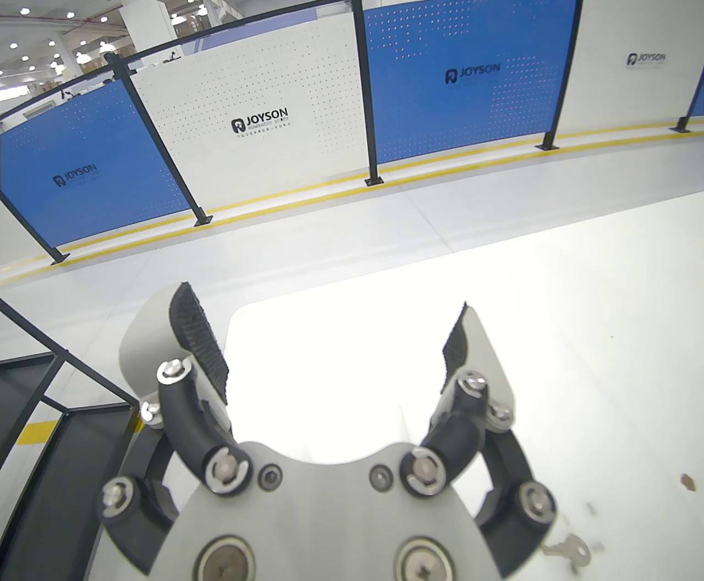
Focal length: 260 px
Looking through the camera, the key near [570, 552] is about 0.16 m away.
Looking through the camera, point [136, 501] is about 0.06 m away.
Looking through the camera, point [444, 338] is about 0.31 m away.
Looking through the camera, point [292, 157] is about 1.95 m away.
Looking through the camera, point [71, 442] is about 0.94 m away.
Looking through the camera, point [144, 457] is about 0.08 m away.
